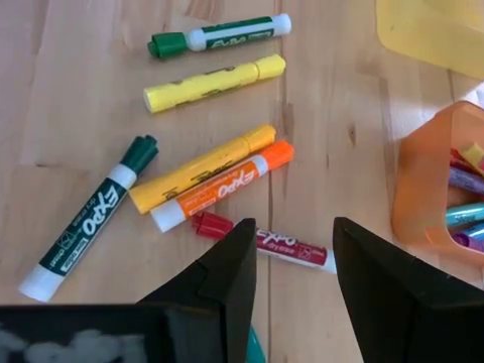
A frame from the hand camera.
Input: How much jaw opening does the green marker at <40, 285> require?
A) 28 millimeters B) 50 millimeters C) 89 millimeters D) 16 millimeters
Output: D) 16 millimeters
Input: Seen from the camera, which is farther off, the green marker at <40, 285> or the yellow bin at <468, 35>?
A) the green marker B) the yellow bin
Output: B) the yellow bin
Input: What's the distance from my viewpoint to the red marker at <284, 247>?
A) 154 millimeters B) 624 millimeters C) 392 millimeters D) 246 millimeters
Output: D) 246 millimeters
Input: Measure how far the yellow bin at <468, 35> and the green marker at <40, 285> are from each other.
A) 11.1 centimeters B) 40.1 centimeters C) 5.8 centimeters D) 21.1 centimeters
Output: B) 40.1 centimeters
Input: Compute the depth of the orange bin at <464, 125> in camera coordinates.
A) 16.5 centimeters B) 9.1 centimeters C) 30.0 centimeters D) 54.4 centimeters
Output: C) 30.0 centimeters
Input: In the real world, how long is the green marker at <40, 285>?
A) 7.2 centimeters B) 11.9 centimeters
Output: B) 11.9 centimeters
